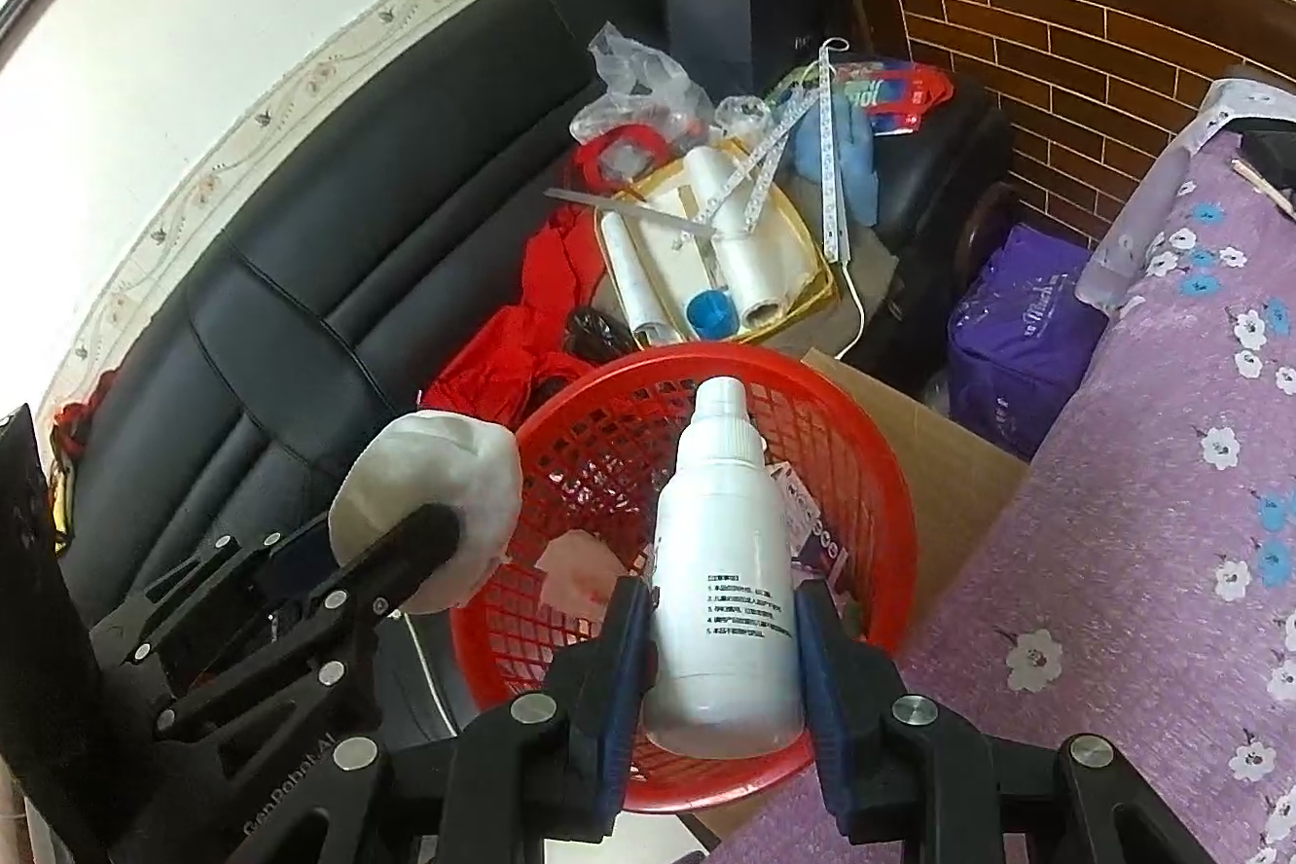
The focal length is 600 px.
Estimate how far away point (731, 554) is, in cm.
11.2
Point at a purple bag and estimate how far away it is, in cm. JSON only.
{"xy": [1020, 336], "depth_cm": 81.2}
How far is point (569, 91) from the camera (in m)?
0.876
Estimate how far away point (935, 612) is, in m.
0.229
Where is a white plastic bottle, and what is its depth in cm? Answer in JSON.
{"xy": [723, 696], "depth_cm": 9.3}
